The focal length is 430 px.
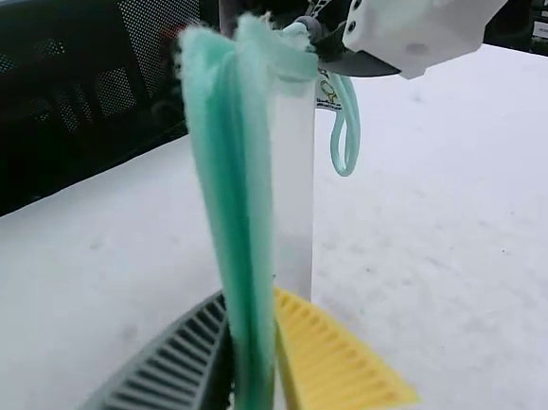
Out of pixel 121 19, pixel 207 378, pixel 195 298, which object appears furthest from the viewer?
pixel 121 19

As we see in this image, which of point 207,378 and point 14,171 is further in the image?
point 14,171

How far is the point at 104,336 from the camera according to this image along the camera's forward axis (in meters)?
0.321

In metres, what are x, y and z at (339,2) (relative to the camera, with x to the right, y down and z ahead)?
(0.037, -0.115, 0.244)

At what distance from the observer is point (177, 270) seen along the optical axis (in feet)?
1.190

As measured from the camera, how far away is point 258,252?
0.369 ft

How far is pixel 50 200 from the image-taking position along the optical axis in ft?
1.530

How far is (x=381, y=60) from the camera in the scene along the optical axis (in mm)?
210

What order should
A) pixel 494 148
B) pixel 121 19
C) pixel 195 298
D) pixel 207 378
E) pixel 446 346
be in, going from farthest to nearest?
pixel 121 19 → pixel 494 148 → pixel 195 298 → pixel 446 346 → pixel 207 378

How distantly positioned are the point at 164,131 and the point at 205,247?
0.361 m

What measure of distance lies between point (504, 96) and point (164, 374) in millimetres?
543

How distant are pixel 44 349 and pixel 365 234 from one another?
10.46 inches

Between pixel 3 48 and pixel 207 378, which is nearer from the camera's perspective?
pixel 207 378

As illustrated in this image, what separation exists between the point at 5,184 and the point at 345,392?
63.2 cm

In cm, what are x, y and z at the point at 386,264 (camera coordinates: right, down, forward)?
(8.9, 4.7, 33.8)

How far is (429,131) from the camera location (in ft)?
1.563

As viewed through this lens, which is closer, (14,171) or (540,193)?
(540,193)

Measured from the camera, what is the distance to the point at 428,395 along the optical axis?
0.256 metres

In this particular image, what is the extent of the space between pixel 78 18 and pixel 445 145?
0.423 m

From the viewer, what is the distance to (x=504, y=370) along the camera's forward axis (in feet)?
0.858

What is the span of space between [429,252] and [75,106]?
47.7cm

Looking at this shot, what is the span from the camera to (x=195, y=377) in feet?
0.312

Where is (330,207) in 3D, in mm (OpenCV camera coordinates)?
(53, 2, 400)
